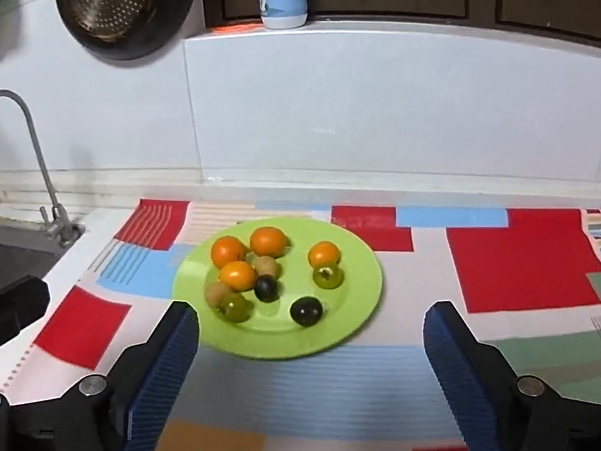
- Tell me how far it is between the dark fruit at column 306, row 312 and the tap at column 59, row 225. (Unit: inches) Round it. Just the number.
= 16
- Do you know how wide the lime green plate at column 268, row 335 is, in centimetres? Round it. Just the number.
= 21
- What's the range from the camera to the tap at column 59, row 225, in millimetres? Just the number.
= 498
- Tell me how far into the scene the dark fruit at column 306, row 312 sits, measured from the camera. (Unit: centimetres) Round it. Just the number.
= 34
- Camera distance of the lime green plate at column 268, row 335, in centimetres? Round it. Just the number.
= 34
